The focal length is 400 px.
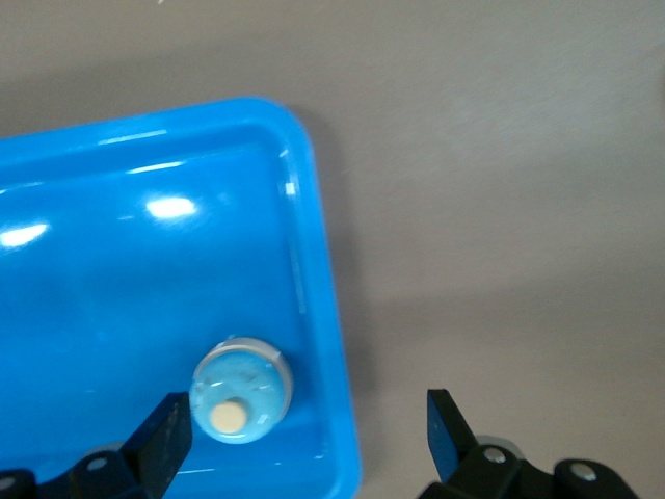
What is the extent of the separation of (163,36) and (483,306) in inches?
10.46

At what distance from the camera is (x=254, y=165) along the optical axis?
9.96 inches

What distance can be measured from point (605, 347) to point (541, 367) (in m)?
0.042

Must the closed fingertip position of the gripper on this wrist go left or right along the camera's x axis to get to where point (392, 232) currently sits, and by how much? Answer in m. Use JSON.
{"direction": "right", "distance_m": 0.048}

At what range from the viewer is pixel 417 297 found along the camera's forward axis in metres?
0.263

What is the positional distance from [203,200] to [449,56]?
176mm

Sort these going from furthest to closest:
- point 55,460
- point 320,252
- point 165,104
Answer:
point 55,460 → point 165,104 → point 320,252

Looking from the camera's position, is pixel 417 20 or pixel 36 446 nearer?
pixel 417 20

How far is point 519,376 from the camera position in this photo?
267mm

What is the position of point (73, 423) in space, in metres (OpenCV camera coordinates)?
(-0.187, 0.124, 0.285)

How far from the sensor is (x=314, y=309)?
0.238 metres

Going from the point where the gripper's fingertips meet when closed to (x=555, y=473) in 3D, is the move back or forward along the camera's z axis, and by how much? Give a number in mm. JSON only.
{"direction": "back", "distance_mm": 66}

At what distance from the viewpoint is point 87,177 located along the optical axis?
0.260 meters

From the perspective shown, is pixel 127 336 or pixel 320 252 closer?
pixel 320 252

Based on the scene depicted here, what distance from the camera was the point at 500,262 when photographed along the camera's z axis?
0.842 ft

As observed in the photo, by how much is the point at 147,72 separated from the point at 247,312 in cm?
16.7

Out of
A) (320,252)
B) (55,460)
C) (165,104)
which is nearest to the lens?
(320,252)

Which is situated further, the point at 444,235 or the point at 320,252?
the point at 444,235

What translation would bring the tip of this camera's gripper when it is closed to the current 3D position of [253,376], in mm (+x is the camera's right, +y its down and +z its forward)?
(-39, 17, 81)

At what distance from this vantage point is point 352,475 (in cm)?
25.0

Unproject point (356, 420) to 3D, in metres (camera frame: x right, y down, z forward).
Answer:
(0.015, 0.118, 0.279)

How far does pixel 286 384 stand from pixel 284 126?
16.0 centimetres

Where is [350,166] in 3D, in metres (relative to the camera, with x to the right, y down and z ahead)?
(0.010, -0.053, 0.254)

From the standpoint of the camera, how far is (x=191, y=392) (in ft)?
0.826

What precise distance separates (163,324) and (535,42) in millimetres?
296

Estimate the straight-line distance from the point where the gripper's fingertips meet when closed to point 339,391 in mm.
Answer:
85

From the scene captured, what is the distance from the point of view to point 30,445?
0.288 metres
